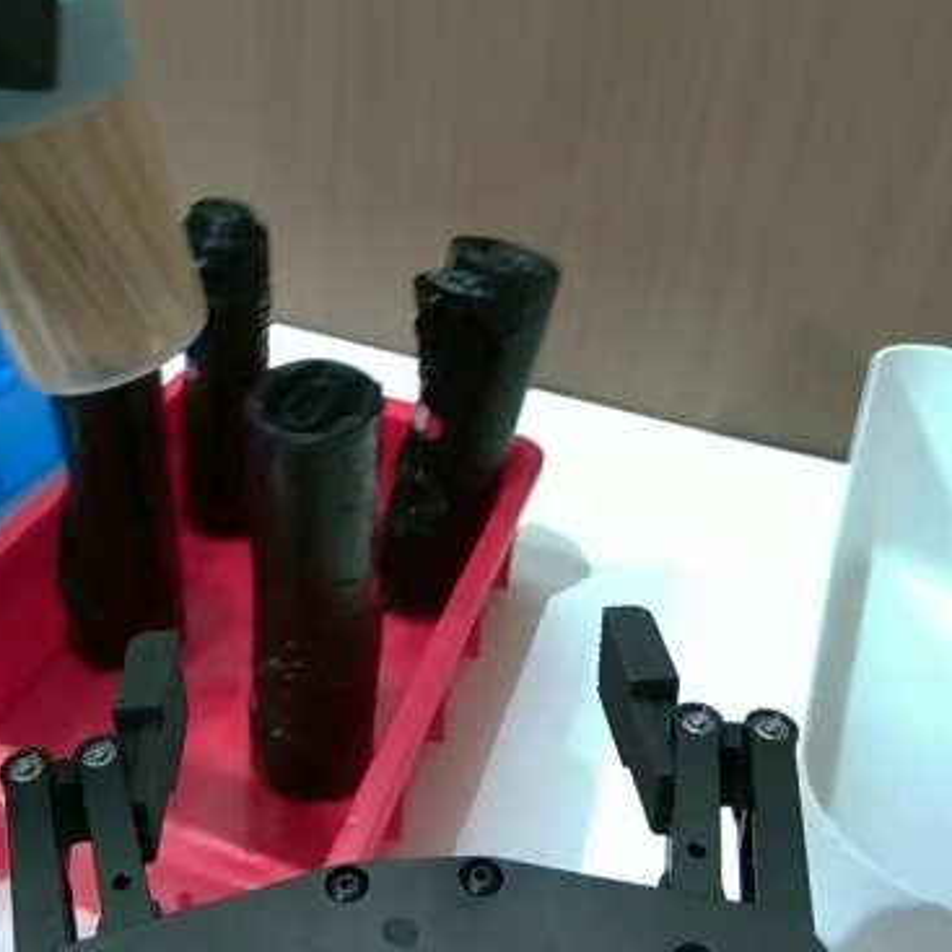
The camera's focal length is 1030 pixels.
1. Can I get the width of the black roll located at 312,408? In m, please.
0.038 m
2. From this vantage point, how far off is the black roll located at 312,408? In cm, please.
About 30.8 cm from the camera.
